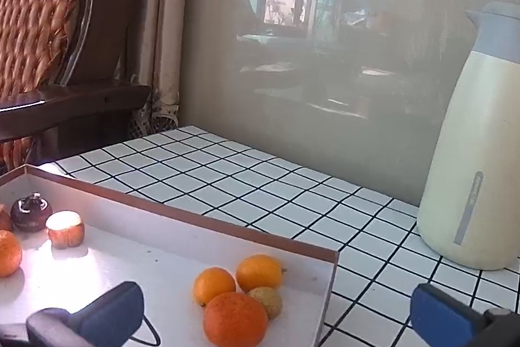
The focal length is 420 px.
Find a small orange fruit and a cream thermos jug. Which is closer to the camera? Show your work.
Small orange fruit: at (234, 319), depth ≈ 25.7 cm
Cream thermos jug: at (493, 156), depth ≈ 36.1 cm
Comparison: 25.7 < 36.1
Answer: small orange fruit
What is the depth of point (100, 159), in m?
0.539
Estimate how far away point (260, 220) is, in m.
0.450
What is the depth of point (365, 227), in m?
0.463
